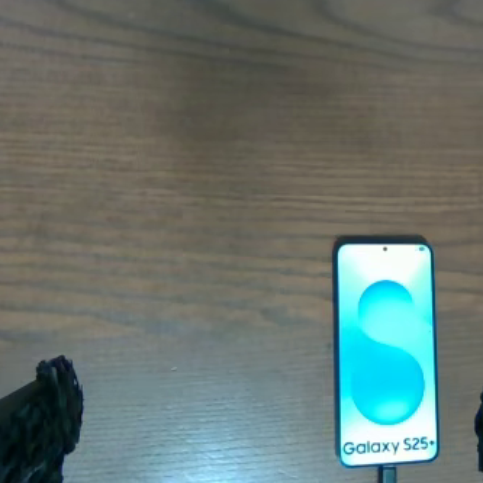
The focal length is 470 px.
To center on the phone seen at (x=383, y=263), the arm must translate right.
The phone seen at (x=383, y=263) has a depth from the camera of 34.3cm.
